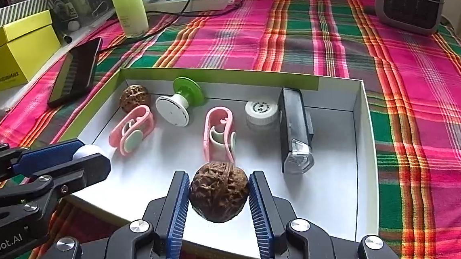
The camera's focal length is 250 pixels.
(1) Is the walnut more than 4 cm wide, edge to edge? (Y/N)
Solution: N.
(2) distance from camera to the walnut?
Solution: It's roughly 10.9 cm from the lens.
